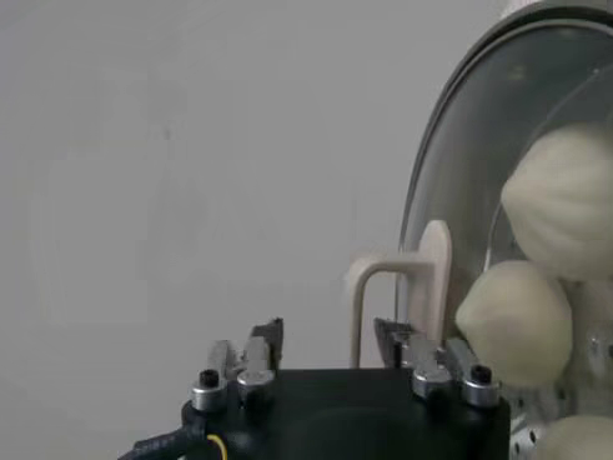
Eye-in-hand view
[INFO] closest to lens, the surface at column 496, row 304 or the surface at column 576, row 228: The surface at column 576, row 228.
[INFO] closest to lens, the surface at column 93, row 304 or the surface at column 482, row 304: The surface at column 482, row 304.
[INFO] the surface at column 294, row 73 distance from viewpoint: 474 mm.
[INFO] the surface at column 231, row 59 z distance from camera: 471 mm.
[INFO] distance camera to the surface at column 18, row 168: 479 mm.
